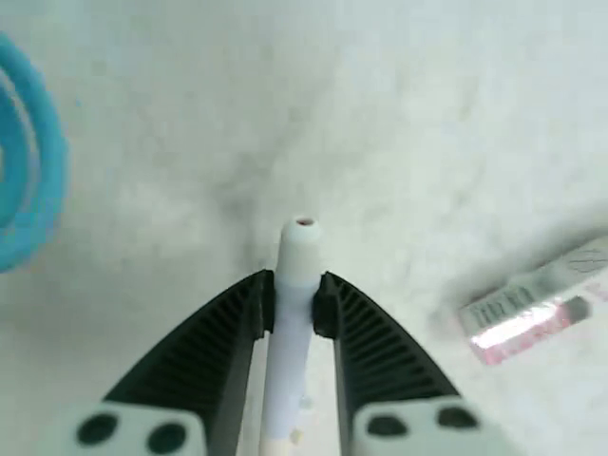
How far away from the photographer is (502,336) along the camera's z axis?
154 mm

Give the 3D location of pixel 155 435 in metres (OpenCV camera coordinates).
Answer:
(-0.026, 0.034, 0.071)

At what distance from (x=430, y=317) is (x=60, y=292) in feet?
0.468

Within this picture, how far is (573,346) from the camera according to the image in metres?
0.169

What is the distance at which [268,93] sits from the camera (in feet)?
0.444

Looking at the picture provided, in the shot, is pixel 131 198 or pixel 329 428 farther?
pixel 329 428

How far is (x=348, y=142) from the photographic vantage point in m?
0.141

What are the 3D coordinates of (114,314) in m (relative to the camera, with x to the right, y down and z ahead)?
(-0.078, 0.034, 0.169)

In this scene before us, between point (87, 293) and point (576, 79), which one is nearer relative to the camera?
point (576, 79)

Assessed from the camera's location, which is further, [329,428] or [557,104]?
[329,428]

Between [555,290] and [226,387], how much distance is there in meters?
0.117

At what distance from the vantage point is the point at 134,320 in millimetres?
170

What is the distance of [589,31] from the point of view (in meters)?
0.126

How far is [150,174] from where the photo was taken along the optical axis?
147 millimetres

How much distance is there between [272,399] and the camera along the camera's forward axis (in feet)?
0.497

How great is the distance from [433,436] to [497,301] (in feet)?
0.320

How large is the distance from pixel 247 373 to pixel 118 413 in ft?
0.130

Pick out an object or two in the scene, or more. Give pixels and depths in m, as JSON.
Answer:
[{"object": "white pen", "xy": [287, 361], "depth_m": 0.142}, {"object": "small wrapped block", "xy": [526, 309], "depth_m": 0.149}]
